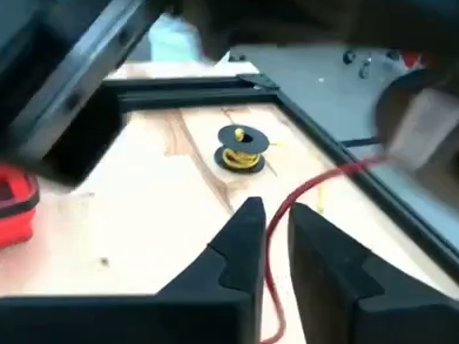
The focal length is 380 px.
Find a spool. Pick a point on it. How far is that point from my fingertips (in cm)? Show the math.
Where the fingertips would meet: at (278, 216), depth ≈ 10.9 cm
Spool: at (237, 155), depth ≈ 47.6 cm
Forward = object depth - fingertip depth = 47.6 - 10.9 = 36.7 cm
Right of the fingertips ≈ -1.5 cm
Down from the fingertips ≈ -1.3 cm
Total distance = sqrt(forward^2 + right^2 + down^2) = sqrt(36.7^2 + (-1.5)^2 + (-1.3)^2) = 36.8 cm
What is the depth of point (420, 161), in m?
0.10
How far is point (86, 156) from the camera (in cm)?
11.4
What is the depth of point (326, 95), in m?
2.73
